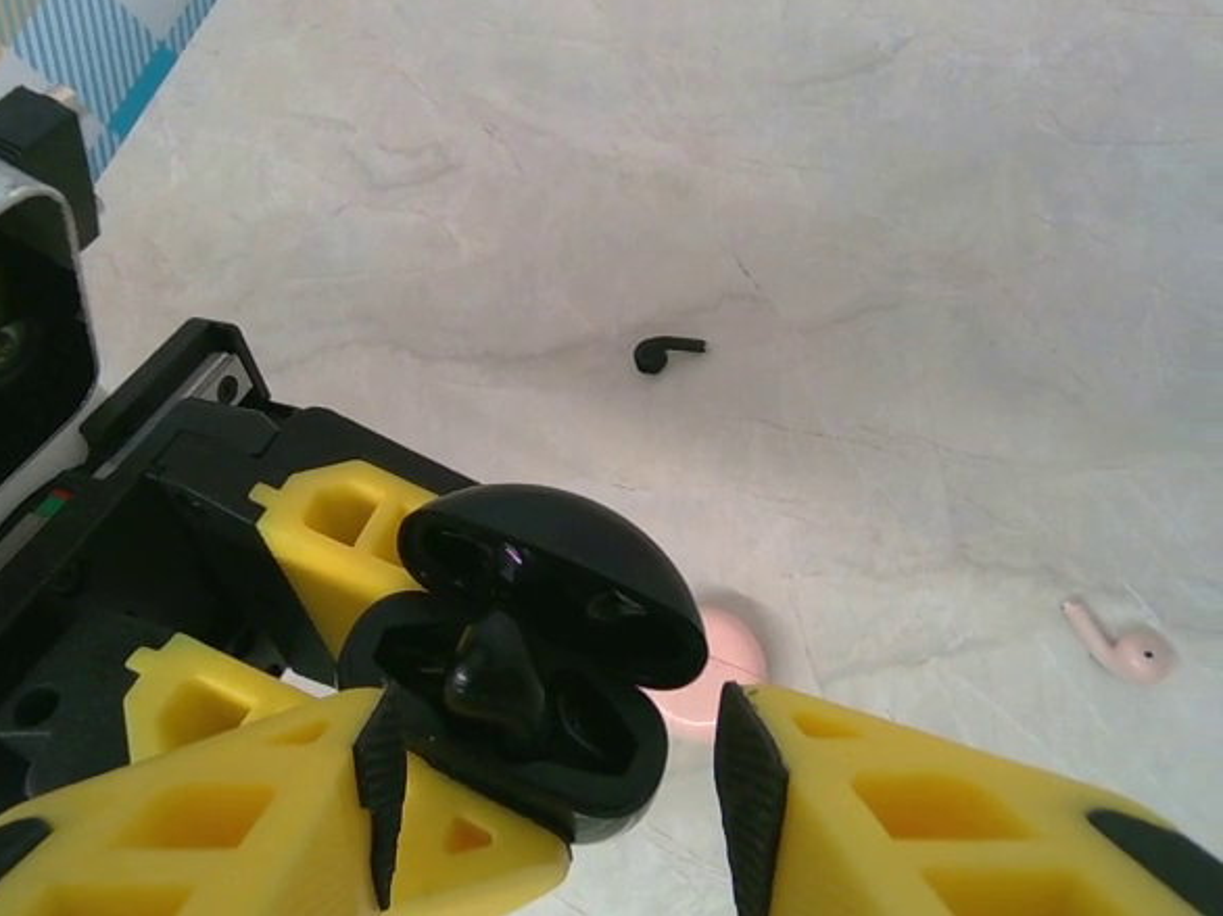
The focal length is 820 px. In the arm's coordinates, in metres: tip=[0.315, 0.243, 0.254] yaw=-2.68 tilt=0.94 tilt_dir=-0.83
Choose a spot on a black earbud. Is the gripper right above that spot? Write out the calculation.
Black earbud: at (493, 672)
Going straight down, the gripper lands at: (622, 741)
Gap right in the picture ≈ -0.014 m
Gap up in the picture ≈ 0.008 m
Picture right, in the arm's axes = (cos(yaw), sin(yaw)) = (cos(-2.68), sin(-2.68)) = (-0.895, -0.445)
Picture up, in the arm's axes = (-sin(yaw), cos(yaw)) = (0.445, -0.895)
Move = gap right × picture right + gap up × picture up = -0.014 × (-0.895, -0.445) + 0.008 × (0.445, -0.895) = (0.016, -0.001) m
New position = tip + move = (0.315, 0.243) + (0.016, -0.001) = (0.331, 0.242) m
Distance to move = √(0.016² + (-0.001)²) = 0.016 m
Lined up (within 0.02 m)? 0.016 < 0.02, so yes
